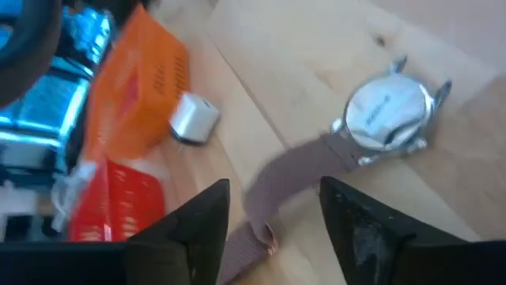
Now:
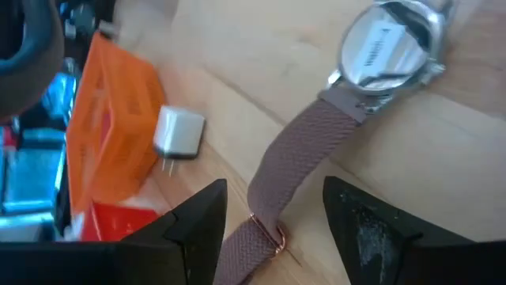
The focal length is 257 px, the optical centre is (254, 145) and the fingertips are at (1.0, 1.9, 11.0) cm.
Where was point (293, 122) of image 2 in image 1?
[294, 150]
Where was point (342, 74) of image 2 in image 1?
[344, 124]
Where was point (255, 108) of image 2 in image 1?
[264, 120]
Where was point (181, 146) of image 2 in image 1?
[193, 133]
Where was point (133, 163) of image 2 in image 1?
[147, 133]
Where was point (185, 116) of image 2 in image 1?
[202, 110]
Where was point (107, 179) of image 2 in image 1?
[122, 142]
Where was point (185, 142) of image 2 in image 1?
[197, 131]
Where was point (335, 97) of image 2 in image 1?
[334, 142]
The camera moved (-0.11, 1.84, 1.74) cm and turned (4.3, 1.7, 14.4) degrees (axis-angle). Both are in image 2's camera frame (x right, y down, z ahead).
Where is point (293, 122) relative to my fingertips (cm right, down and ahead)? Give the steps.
Match in image 1: (294, 150)
Lens distortion: small
Corrected for the turn = (294, 150) rotated by (-4.3, -1.7, -14.4) degrees = (289, 160)
Parallax in y = 160 - 122 = 38 px
Pixels from centre = 160 - 145 = 15 px
Depth = (focal length × move down - pixels from centre × move ahead) / parallax = (257 × 1.84 - 15 × 1.74) / 38 = (472.88 - 26.1) / 38 = 446.78 / 38 = 11.8 cm
Right of the camera = (x - centre x) × depth / focal length = (293 - 254) × 11.8 / 257 = 1.8 cm
Down from the camera = (y - centre y) × depth / focal length = (122 - 145) × 11.8 / 257 = -1.1 cm
From the fingertips = (right, down, depth) - fingertips = (1.8, -1.1, 11.8) - (1.0, 1.9, 11.0) = (0.8, -3.0, 0.8) cm
If I closed now, would that point be between the fingertips? no
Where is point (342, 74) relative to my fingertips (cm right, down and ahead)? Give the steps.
Match in image 1: (344, 124)
Lens distortion: small
Corrected for the turn = (344, 124) rotated by (-4.3, -1.7, -14.4) degrees = (330, 123)
Parallax in y = 123 - 74 = 49 px
Pixels from centre = 123 - 145 = -22 px
Depth = (focal length × move down - pixels from centre × move ahead) / parallax = (257 × 1.84 - (-22) × 1.74) / 49 = (472.88 - (-38.28)) / 49 = 511.16 / 49 = 10.4 cm
Right of the camera = (x - centre x) × depth / focal length = (342 - 254) × 10.4 / 257 = 3.6 cm
Down from the camera = (y - centre y) × depth / focal length = (74 - 145) × 10.4 / 257 = -2.9 cm
From the fingertips = (right, down, depth) - fingertips = (3.6, -2.9, 10.4) - (1.0, 1.9, 11.0) = (2.6, -4.8, -0.6) cm
If I closed now, would that point be between the fingertips? no
